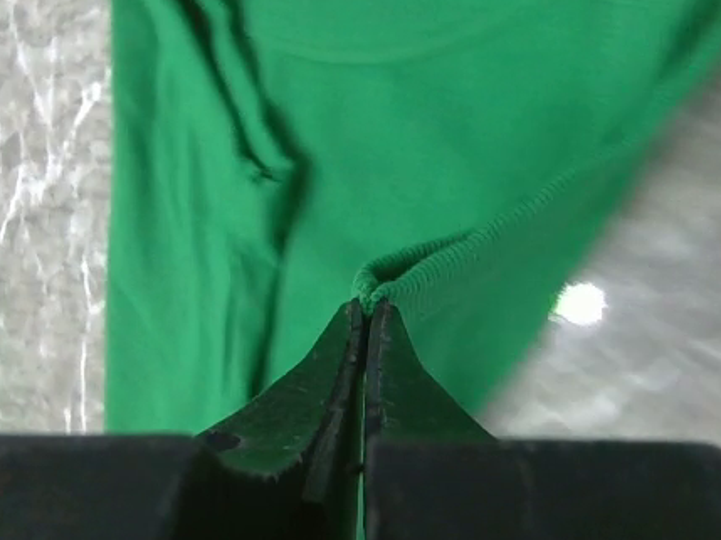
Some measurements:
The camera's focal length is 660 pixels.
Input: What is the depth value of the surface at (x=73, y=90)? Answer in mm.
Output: ~298 mm
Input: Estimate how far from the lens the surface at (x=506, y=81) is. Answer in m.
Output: ~0.195 m
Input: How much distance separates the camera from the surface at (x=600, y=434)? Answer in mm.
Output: ~219 mm
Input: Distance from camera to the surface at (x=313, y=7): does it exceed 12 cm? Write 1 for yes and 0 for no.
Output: 1
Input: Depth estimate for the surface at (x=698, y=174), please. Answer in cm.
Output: ~18.0 cm
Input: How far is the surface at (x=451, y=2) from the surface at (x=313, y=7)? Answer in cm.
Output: ~5.0 cm
